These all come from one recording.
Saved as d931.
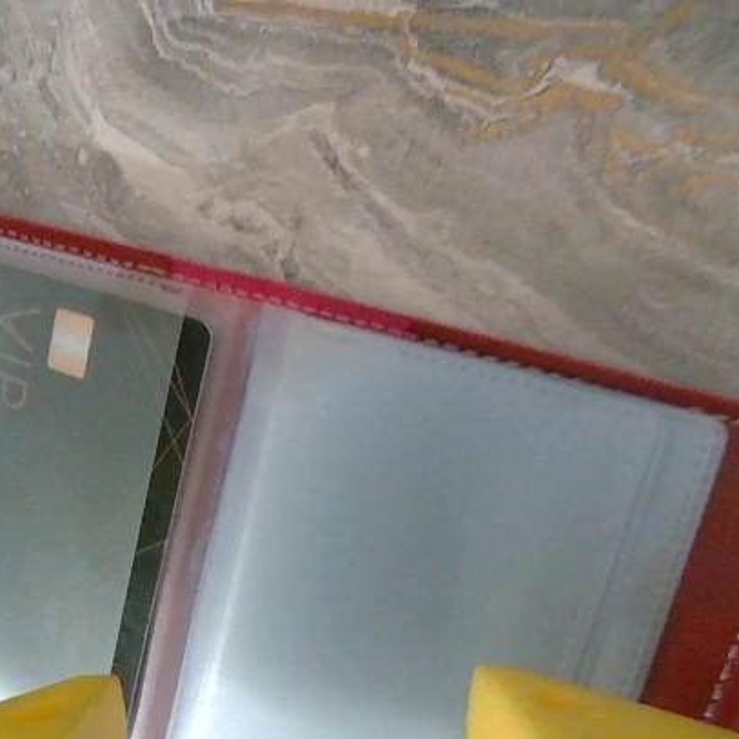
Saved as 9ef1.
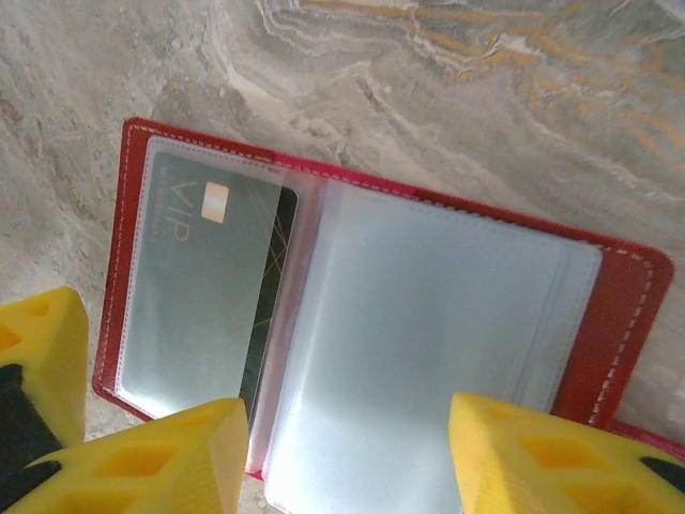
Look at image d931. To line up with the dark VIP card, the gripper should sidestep left.
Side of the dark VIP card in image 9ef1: left.
